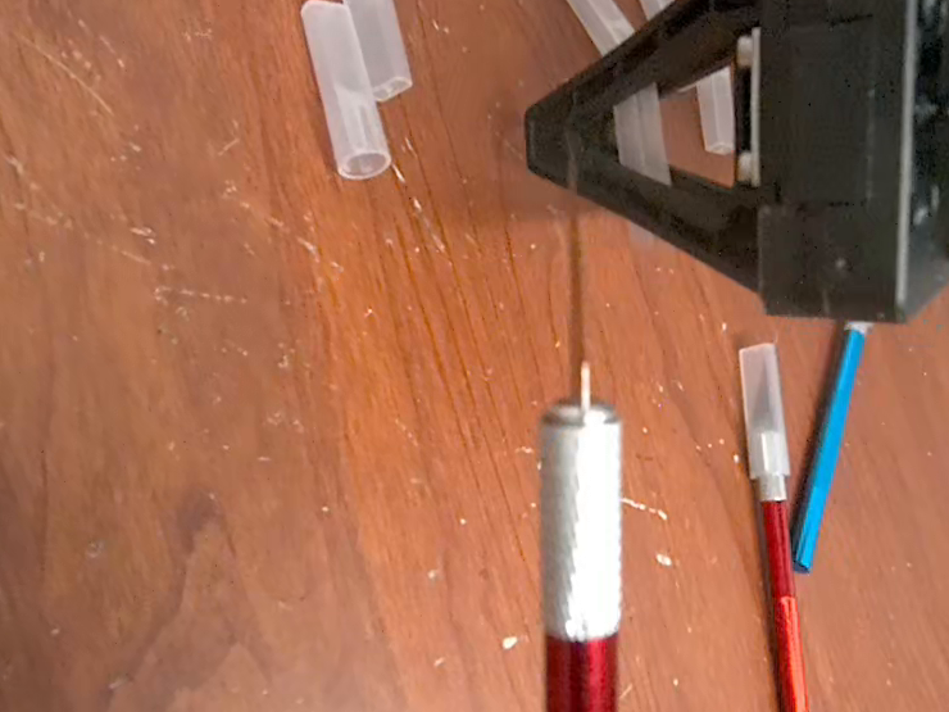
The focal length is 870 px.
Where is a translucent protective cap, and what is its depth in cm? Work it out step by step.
Position in the image: (355, 127)
Endpoints: (325, 1), (366, 177)
Size in pixels = √((366 - 325)² + (177 - 1)²) = 181 px
Real size ≈ 4.2 cm
Distance = focal length · real size / size in pixels = 870 · 4.2 / 181 = 20.2 cm
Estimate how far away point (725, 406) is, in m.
0.282
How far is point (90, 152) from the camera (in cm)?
17.4
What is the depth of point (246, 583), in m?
0.175
